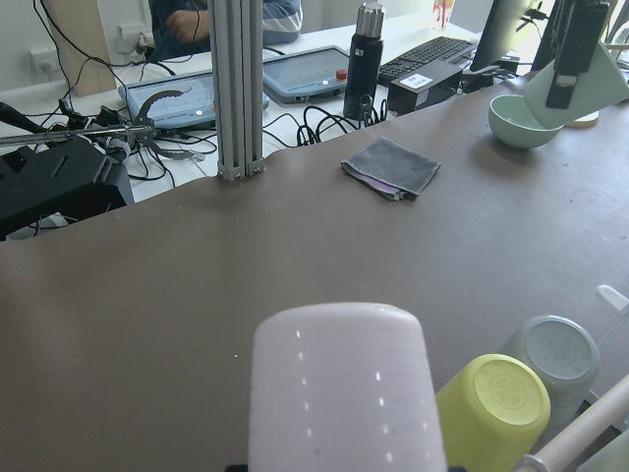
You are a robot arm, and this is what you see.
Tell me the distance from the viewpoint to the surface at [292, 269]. 57.7 cm
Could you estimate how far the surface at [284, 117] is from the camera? 103.9 cm
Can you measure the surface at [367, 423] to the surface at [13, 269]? 56.7 cm
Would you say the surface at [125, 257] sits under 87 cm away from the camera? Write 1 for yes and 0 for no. 1
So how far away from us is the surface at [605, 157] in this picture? 83.6 cm
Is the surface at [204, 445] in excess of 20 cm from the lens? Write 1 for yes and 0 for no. 1
